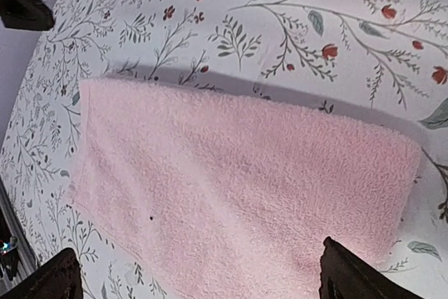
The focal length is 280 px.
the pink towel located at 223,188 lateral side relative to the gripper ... Right.
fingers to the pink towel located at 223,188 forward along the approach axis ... 8.3 cm.
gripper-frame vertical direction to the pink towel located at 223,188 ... Down.
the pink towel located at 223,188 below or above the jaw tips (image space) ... Above.
